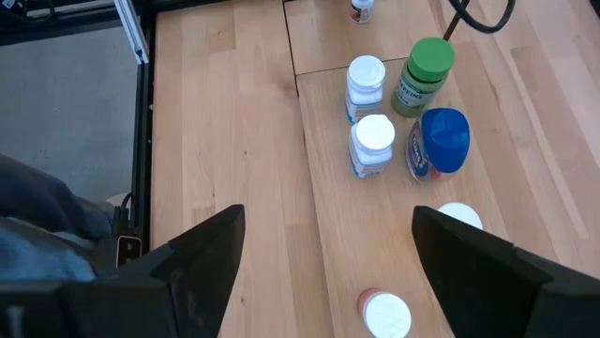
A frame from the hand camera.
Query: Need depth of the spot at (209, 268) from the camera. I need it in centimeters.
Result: ~7.5 cm.
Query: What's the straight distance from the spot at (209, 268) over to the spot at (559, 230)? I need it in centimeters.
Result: ~47.2 cm.
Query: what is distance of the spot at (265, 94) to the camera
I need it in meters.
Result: ~0.480 m.
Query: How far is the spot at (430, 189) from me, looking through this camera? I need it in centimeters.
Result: ~37.0 cm.
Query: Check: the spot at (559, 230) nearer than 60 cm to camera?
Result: Yes.
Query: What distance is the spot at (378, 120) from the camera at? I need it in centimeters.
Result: ~31.0 cm.
